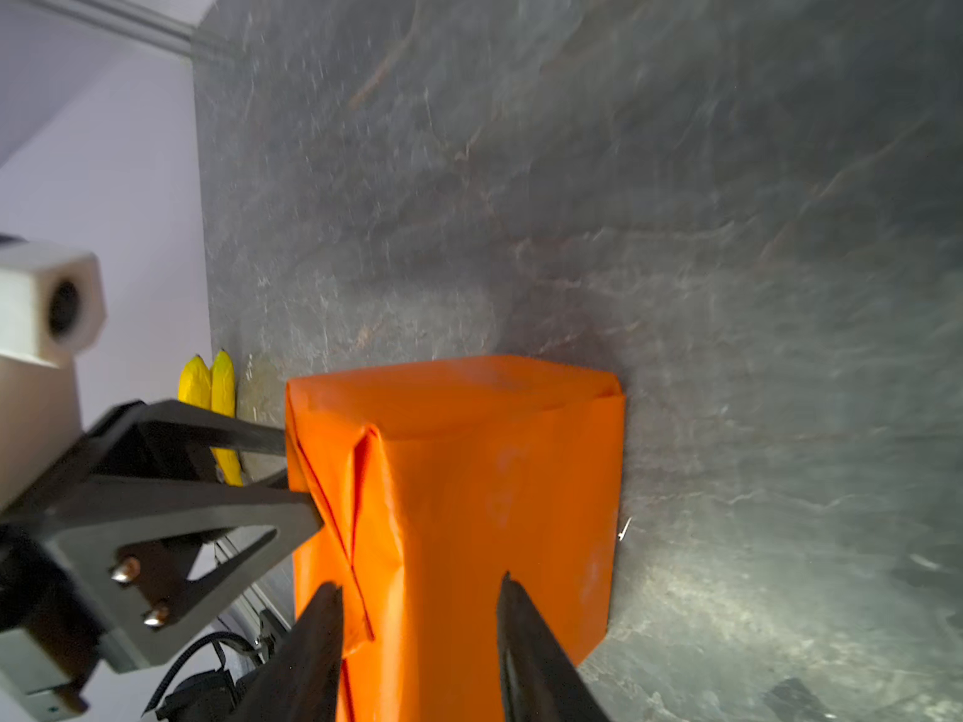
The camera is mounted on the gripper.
gap fingertips the paper near column 488, row 498: 0.049 metres.
